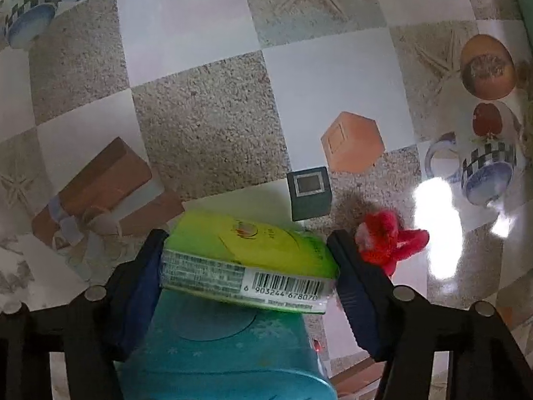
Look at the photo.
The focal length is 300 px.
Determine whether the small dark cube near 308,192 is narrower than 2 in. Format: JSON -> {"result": true}
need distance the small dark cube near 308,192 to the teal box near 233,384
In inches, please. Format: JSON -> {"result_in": 3.7}
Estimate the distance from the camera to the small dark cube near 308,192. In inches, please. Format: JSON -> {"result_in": 5.6}
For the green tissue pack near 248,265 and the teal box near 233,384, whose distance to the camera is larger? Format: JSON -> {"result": "green tissue pack"}
